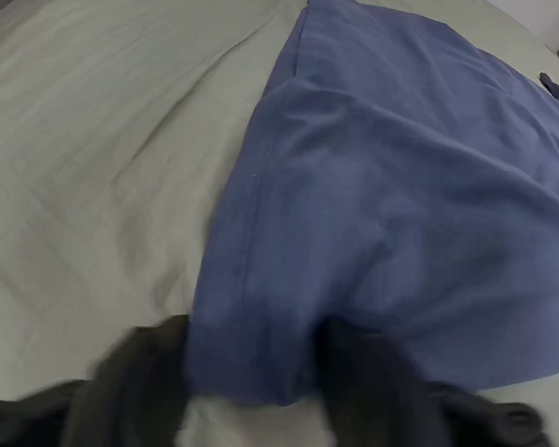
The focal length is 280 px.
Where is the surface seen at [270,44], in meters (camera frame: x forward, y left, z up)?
(0.184, 0.004, 0.139)

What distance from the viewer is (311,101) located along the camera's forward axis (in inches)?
7.23

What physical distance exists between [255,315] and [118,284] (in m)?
0.063

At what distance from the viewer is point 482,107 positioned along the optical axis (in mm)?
197

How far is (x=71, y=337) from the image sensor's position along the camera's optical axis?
3.65 inches

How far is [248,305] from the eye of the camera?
0.122 metres

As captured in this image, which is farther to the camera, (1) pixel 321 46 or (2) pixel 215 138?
(1) pixel 321 46

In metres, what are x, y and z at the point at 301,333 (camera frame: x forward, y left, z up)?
(0.118, -0.010, -0.050)

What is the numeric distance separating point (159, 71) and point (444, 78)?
25.7cm

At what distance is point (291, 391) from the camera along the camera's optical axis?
0.380 ft

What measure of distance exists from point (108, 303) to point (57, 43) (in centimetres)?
25.7

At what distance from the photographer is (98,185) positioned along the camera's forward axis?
121 millimetres

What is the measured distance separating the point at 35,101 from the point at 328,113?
0.221 meters

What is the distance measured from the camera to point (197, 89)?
0.509ft

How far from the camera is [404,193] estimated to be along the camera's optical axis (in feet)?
0.555

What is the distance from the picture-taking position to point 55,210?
112mm

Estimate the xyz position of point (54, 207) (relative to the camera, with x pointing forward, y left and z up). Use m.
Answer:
(0.113, 0.117, 0.006)

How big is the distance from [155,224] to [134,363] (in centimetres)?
6.2

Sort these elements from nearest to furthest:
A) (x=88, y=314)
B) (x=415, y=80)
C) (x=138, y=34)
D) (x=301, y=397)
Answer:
1. (x=88, y=314)
2. (x=301, y=397)
3. (x=138, y=34)
4. (x=415, y=80)

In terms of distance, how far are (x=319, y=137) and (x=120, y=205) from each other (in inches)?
4.93

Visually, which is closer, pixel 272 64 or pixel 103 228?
pixel 103 228

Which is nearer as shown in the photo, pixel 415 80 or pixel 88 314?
pixel 88 314

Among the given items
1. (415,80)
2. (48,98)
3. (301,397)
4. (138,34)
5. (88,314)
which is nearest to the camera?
(88,314)
